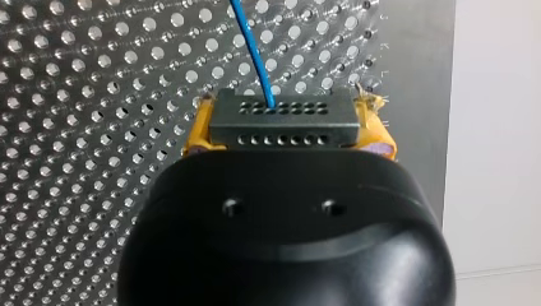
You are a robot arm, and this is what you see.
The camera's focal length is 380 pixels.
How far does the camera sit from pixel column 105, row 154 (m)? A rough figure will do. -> It's roughly 0.32 m from the lens.
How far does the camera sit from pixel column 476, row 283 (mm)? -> Somewhere near 1090 mm.
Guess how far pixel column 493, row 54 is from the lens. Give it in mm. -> 786 mm or so.
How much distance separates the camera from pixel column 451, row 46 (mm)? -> It's 279 mm away.
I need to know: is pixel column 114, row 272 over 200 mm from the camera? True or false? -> true
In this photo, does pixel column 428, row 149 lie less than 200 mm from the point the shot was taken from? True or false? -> false
